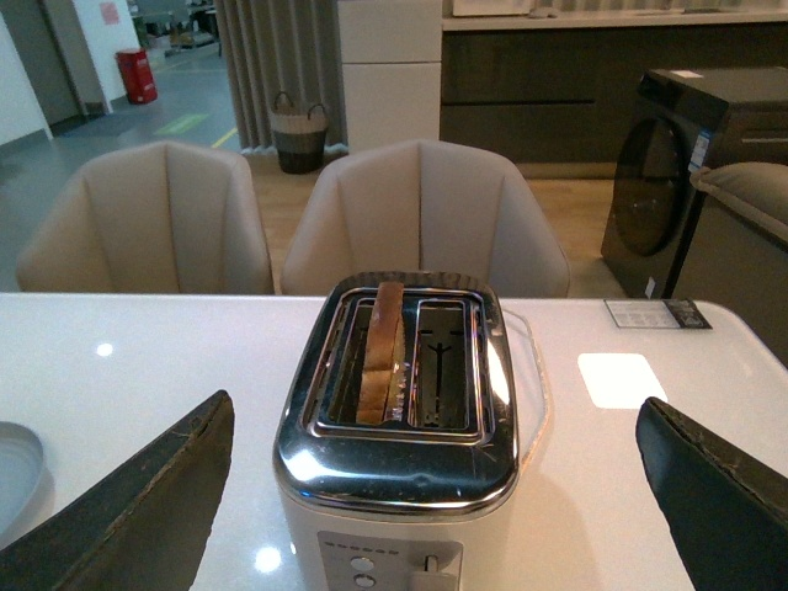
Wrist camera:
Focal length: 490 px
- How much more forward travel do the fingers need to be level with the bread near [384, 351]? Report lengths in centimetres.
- ~19.7 centimetres.
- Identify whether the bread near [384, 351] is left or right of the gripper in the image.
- Left.
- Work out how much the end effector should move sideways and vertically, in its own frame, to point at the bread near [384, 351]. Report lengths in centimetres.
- Left by 1.5 centimetres and down by 12.8 centimetres.
